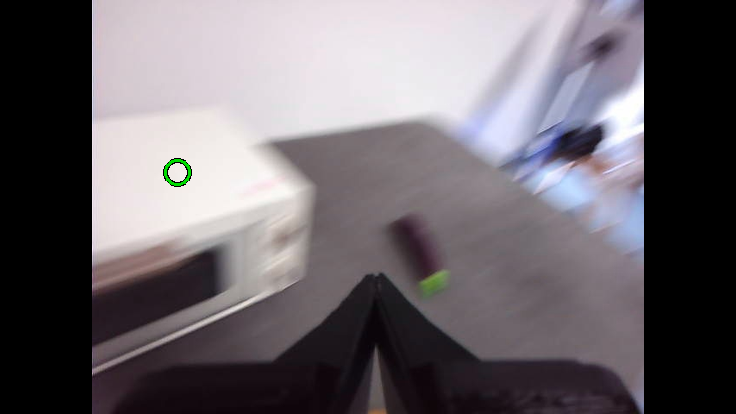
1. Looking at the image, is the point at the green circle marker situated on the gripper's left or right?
Left.
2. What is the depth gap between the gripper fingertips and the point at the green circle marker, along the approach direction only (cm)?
29.4 centimeters.
